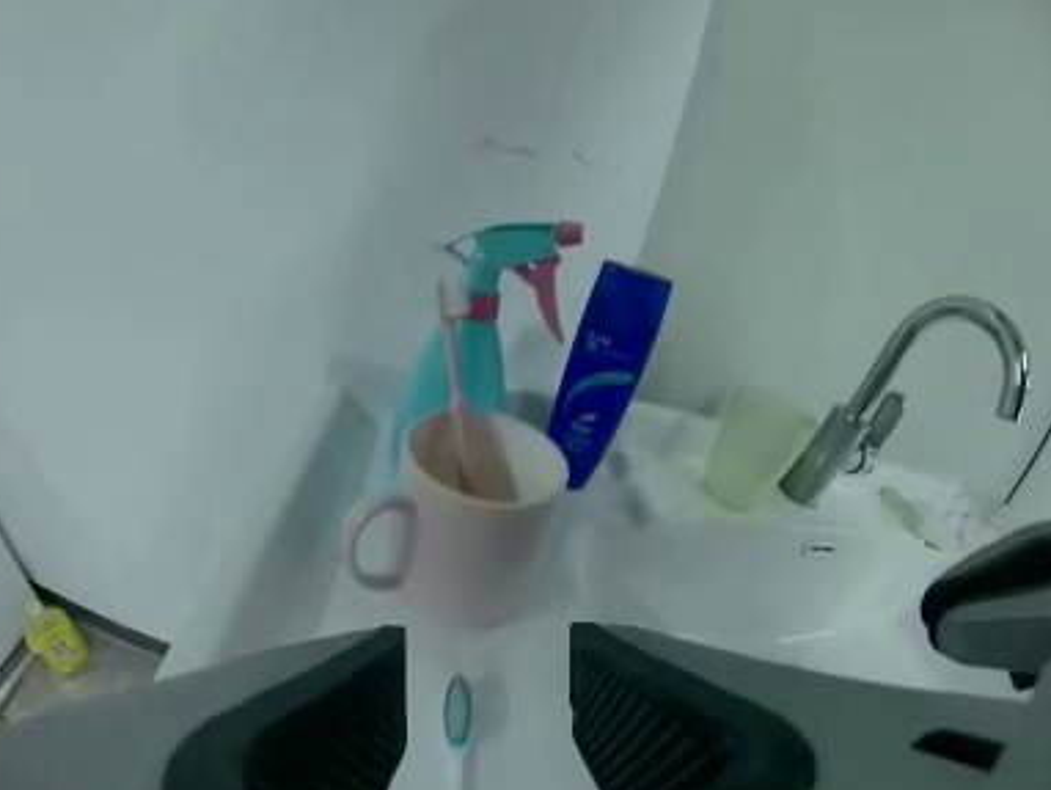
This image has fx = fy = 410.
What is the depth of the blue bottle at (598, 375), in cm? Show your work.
Real size ≈ 5.0 cm
Edge pixels: (569, 364), (633, 389)
Apparent size = √((633 - 569)² + (389 - 364)²) = 69 px
Depth = focal length × real size / apparent size = 410 × 5.0 / 69 = 29.7 cm
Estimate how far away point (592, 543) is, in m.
0.295
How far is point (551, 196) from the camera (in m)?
0.309
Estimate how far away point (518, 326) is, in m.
0.359
